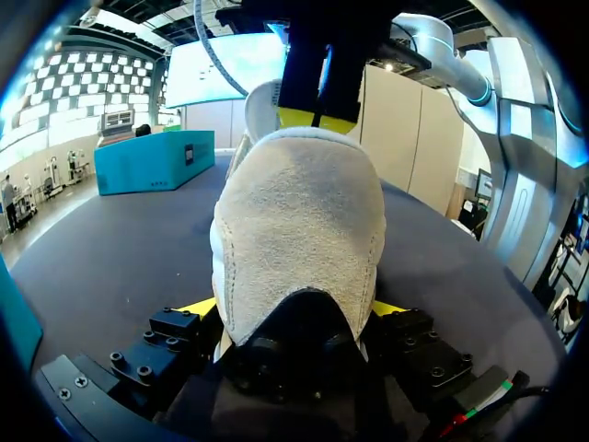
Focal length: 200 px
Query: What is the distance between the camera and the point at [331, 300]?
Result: Its depth is about 2.4in.
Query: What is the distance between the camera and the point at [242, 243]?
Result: Its depth is about 2.6in.
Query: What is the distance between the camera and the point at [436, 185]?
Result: Its depth is about 85.5in.
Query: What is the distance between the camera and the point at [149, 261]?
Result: Its depth is about 6.6in.
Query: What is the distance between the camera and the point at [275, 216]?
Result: Its depth is about 2.5in.
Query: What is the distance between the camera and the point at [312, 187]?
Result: Its depth is about 2.5in.
